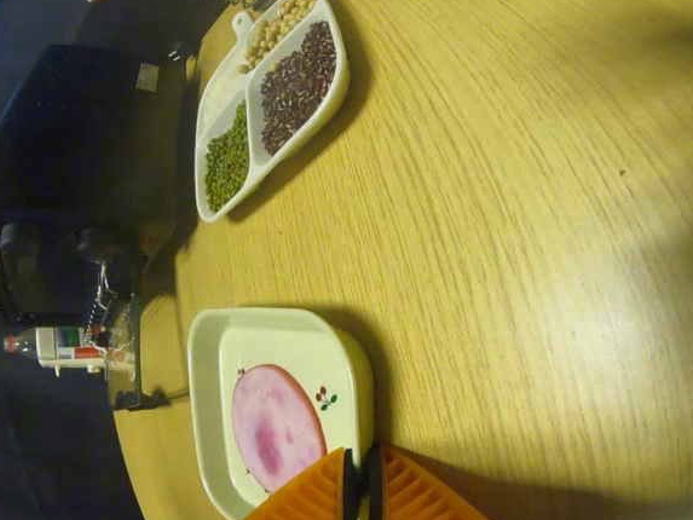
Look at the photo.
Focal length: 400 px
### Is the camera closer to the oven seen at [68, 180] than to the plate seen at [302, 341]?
no

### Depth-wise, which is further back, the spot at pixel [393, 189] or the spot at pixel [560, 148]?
the spot at pixel [393, 189]

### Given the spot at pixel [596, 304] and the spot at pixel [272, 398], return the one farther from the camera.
the spot at pixel [272, 398]

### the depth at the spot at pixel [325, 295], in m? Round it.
approximately 0.16 m

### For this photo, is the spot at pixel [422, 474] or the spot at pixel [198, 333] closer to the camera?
the spot at pixel [422, 474]

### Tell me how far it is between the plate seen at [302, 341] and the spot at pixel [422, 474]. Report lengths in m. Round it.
approximately 0.09 m

